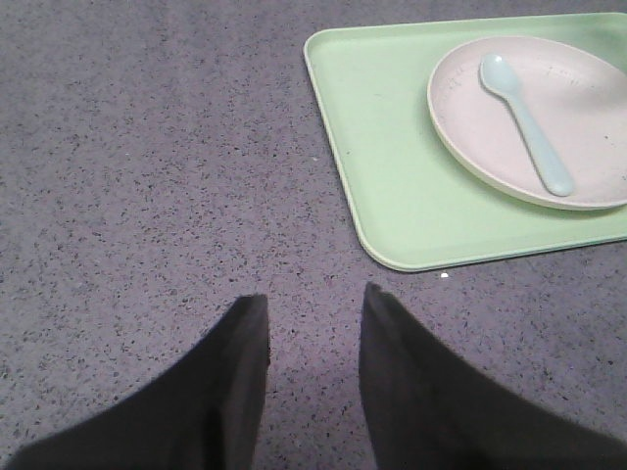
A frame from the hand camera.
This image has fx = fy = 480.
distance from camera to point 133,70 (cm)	43.2
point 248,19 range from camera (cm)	49.0
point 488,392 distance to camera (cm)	7.4
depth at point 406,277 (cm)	32.9
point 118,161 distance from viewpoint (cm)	37.1
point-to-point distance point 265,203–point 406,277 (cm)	11.6
